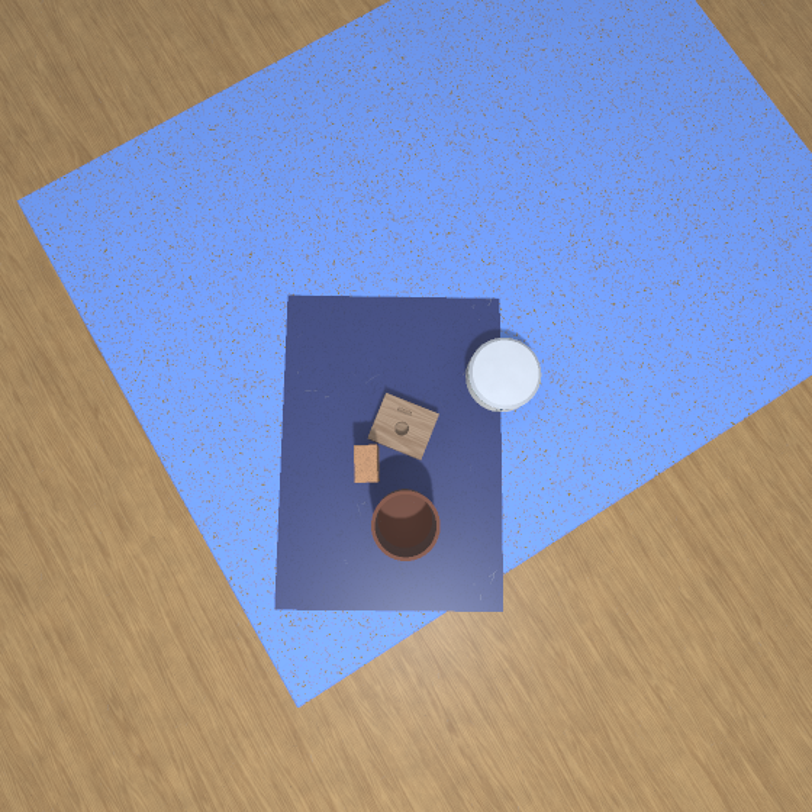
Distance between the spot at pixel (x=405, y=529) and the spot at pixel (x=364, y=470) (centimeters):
9.6
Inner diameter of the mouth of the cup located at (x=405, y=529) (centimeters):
6.4
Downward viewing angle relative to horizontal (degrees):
83
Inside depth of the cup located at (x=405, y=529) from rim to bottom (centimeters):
7.0
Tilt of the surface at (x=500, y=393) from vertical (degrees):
90
